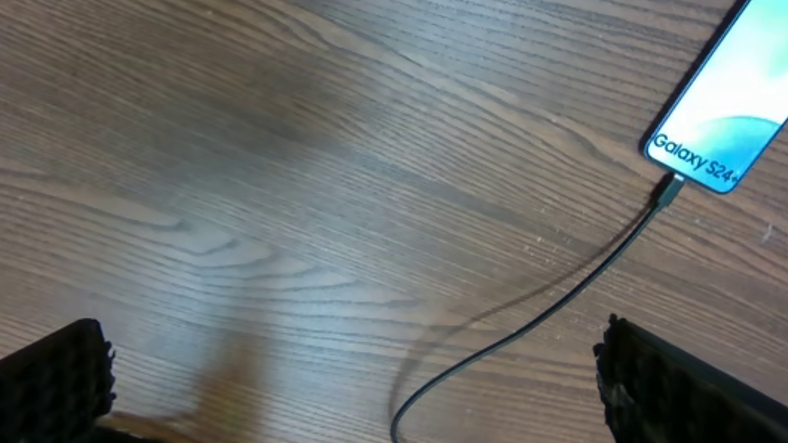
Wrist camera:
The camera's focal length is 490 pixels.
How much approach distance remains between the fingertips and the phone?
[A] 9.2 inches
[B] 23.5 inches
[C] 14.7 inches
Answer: A
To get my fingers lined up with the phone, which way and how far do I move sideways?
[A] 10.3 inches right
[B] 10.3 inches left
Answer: A
